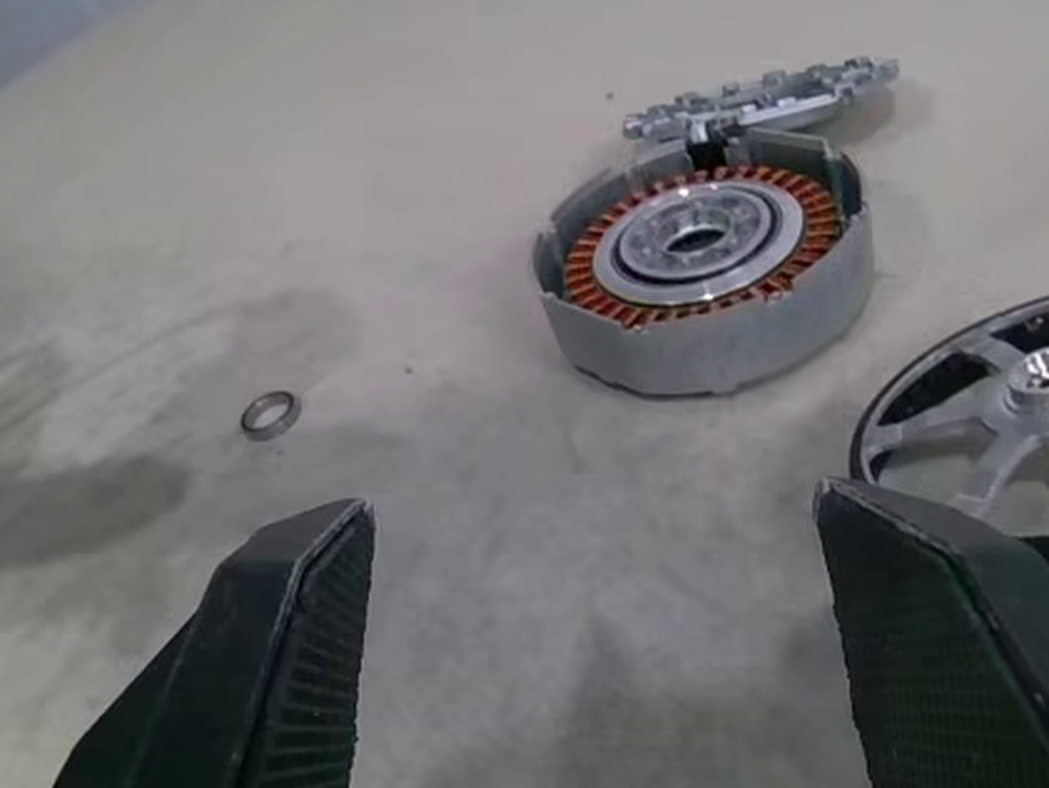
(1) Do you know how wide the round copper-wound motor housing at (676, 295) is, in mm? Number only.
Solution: 85
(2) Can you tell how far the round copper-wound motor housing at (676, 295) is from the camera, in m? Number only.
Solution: 0.232
